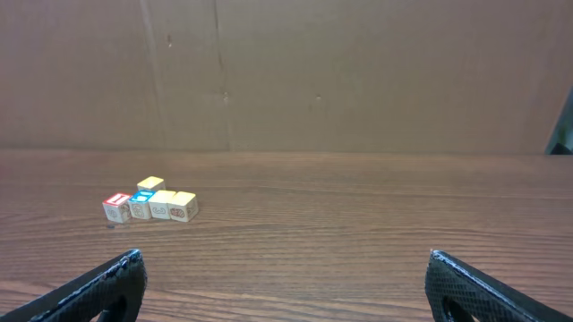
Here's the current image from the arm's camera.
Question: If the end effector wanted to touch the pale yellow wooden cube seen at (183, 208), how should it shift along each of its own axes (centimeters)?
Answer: left by 14.3 cm / down by 16.2 cm / forward by 27.1 cm

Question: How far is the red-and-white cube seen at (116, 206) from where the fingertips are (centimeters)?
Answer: 39.7 cm

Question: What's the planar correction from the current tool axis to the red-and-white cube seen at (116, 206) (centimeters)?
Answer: left by 24.0 cm / down by 15.9 cm

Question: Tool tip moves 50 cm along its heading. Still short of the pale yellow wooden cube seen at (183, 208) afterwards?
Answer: no

